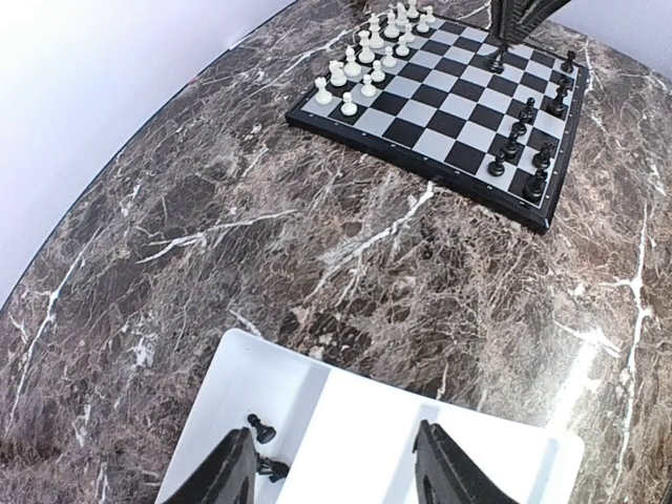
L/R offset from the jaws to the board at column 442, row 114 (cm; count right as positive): 11.1
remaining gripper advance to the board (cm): 29.6
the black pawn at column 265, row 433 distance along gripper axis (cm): 10.0
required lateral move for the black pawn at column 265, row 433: left
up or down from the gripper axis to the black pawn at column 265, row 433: down
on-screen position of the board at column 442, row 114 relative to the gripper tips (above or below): above
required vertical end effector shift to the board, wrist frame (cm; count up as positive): 7.9
